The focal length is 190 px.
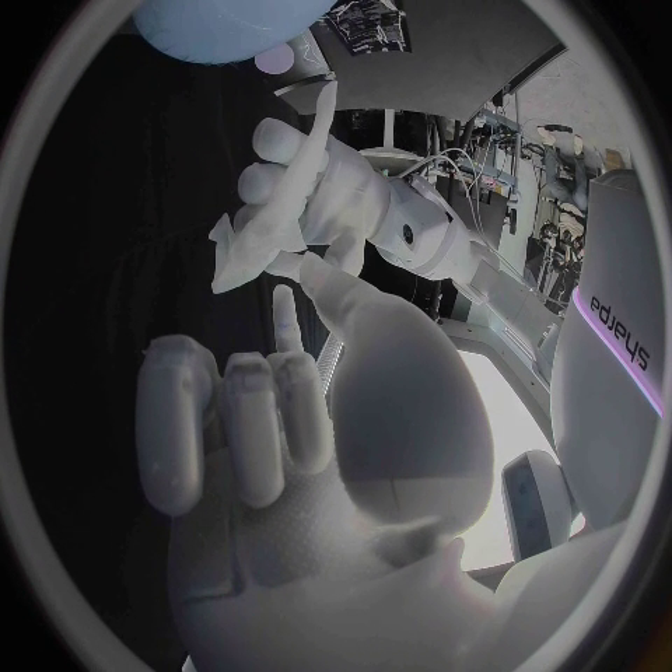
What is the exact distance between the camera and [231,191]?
25.19 inches

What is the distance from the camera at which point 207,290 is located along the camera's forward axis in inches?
24.37

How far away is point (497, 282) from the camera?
323 mm

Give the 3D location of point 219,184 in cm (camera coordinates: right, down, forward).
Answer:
(-43.9, -47.8, 56.9)

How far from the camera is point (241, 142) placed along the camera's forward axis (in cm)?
60.8

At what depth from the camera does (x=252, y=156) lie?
2.224 ft

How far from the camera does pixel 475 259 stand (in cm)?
32.1

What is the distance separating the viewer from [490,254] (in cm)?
31.5

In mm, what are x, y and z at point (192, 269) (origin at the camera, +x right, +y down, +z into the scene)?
(-489, -188, 542)

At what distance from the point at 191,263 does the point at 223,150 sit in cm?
39.6

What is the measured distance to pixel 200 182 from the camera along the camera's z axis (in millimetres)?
492

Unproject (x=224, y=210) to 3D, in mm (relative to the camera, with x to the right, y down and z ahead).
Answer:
(-432, -408, 628)

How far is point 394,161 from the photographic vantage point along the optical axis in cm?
121.7
